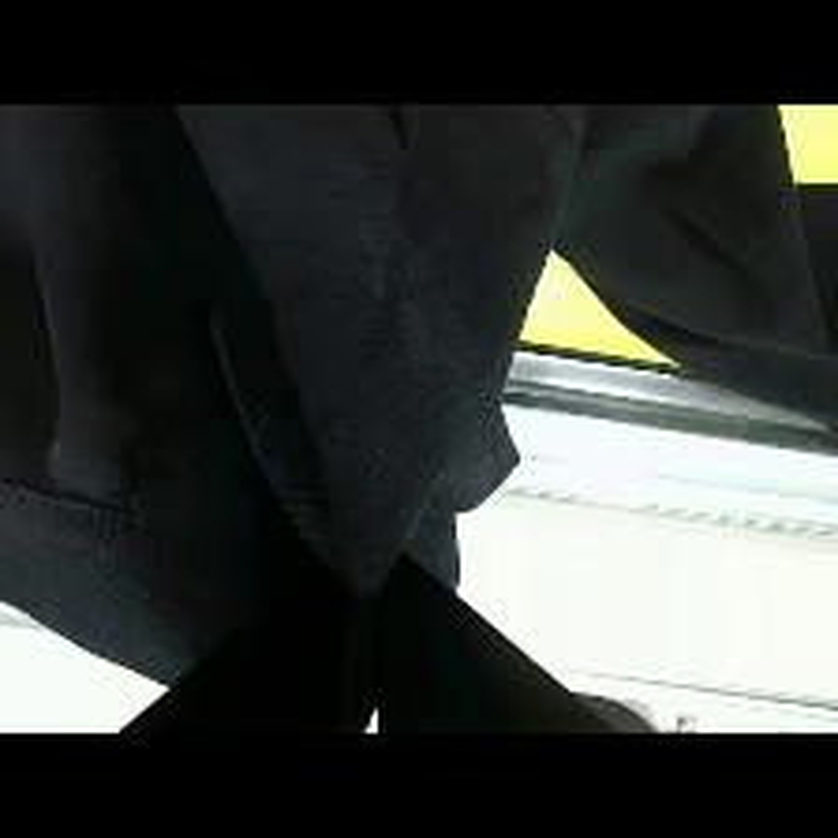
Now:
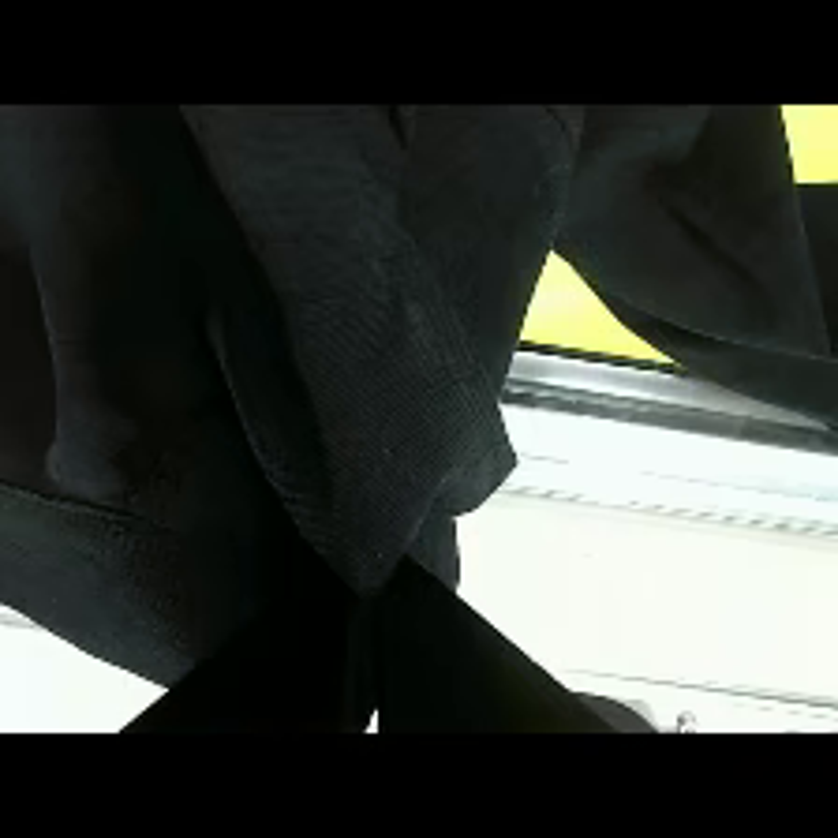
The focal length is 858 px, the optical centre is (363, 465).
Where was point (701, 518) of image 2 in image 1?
[698, 517]
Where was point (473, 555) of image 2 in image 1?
[474, 556]
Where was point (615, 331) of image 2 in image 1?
[615, 331]
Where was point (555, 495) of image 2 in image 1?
[551, 495]
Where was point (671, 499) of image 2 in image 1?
[668, 499]
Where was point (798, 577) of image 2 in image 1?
[794, 578]
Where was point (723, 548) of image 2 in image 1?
[720, 548]
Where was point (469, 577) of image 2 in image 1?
[469, 578]
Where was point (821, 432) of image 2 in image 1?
[819, 432]
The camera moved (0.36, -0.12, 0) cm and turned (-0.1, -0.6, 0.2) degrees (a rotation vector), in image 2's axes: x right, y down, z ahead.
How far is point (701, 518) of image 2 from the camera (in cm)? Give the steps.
In image 1: (698, 517)
Lens distortion: small
Corrected for the turn = (698, 517) rotated by (0.1, 0.6, -0.2) degrees = (709, 515)
Shift in x = 709 - 701 = 8 px, too small to triangulate
Estimated depth ~ 37.1 cm
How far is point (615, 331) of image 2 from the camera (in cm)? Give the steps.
In image 1: (615, 331)
Lens distortion: small
Corrected for the turn = (615, 331) rotated by (0.1, 0.6, -0.2) degrees = (624, 328)
Shift in x = 624 - 615 = 9 px, too small to triangulate
Estimated depth ~ 33.0 cm
